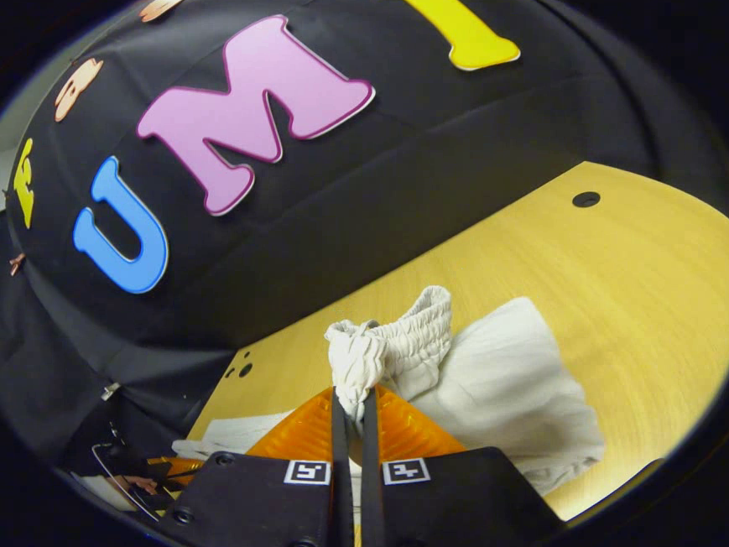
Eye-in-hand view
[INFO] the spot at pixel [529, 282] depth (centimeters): 29.2
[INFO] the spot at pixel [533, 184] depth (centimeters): 46.4
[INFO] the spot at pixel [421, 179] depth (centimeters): 43.0
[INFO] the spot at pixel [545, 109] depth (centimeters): 35.1
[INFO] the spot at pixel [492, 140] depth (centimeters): 39.4
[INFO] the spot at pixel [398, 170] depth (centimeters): 41.5
